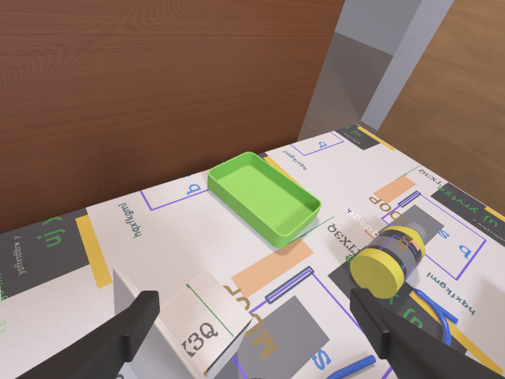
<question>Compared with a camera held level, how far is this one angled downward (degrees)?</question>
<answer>43</answer>
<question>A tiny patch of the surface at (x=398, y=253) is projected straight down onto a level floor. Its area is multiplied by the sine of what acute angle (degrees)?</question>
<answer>84</answer>
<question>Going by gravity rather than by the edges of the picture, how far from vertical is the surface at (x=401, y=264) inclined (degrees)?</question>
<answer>63</answer>
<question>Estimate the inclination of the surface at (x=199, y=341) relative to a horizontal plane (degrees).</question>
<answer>0</answer>
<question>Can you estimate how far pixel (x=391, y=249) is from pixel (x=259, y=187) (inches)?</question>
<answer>6.9</answer>
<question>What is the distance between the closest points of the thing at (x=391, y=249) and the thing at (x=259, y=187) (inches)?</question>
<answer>2.5</answer>
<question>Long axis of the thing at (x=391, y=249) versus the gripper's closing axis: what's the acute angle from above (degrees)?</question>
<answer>39</answer>
